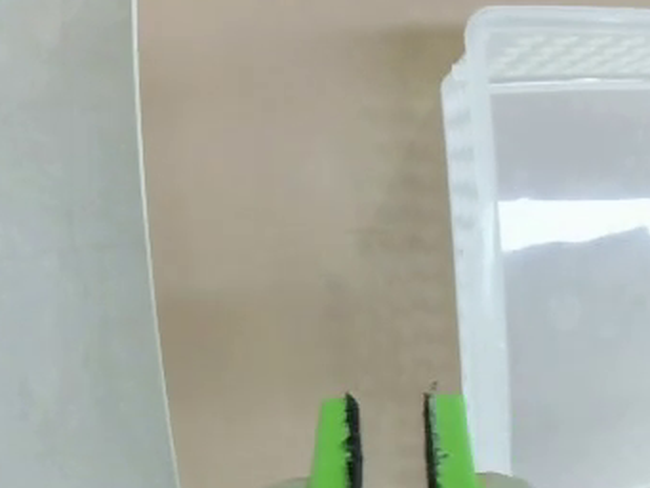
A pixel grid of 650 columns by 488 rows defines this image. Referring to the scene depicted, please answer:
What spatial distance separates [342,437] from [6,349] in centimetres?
111.1

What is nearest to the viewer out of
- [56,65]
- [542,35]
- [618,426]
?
[542,35]

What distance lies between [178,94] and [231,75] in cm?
2.1

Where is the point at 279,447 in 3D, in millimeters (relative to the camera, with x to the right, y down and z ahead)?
(-19, 80, 265)

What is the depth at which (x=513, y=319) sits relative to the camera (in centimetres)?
26.7

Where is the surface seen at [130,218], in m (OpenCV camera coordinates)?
(-0.316, -0.042, 1.093)

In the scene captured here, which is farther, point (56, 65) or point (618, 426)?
point (56, 65)

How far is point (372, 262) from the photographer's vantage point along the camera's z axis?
260 mm

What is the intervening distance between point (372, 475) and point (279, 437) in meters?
0.041

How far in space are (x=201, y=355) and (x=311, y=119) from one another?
0.098 metres

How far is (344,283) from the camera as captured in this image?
0.854 feet

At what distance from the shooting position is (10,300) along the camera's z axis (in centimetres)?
109.1

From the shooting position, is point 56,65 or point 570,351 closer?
point 570,351

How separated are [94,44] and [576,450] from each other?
1012mm

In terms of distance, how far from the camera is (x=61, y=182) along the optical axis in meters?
1.079

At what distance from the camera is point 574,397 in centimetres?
27.2

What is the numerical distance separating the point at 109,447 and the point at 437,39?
106.2 cm

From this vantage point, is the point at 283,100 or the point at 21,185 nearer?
the point at 283,100

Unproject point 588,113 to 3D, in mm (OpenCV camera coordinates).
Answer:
(105, -53, 261)

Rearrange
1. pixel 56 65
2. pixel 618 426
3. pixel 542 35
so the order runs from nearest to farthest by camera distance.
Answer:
pixel 542 35
pixel 618 426
pixel 56 65

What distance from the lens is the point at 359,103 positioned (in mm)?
254

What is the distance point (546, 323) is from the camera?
26.8 cm

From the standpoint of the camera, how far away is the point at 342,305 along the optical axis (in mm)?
261
